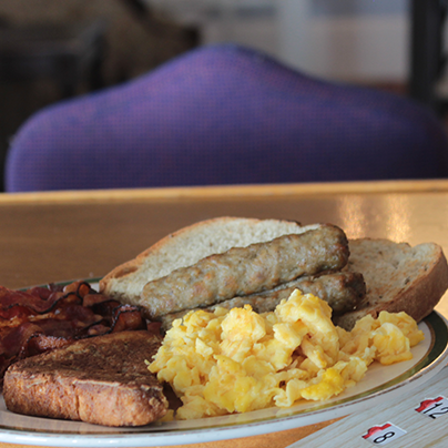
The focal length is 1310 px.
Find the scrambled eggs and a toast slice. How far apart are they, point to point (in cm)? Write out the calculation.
Scrambled eggs: pixel (273, 356), depth ≈ 54.1 cm
Toast slice: pixel (191, 252), depth ≈ 73.8 cm
Offset in the image plane ≈ 7.5 cm
Depth offset = 73.8 - 54.1 = 19.7 cm
Distance = √(offset in the image plane² + depth offset²) = √(7.5² + 19.7²) = 21.1 cm
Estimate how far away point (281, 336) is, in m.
0.541
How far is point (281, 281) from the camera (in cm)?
60.7
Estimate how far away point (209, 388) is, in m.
0.526
